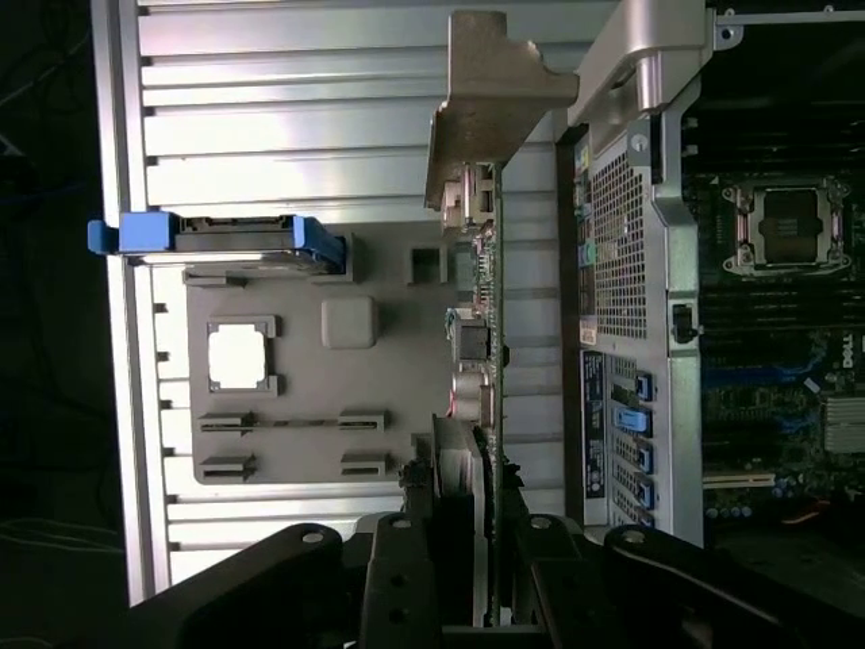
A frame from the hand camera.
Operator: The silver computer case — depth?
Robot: Estimated at 30.5 cm.
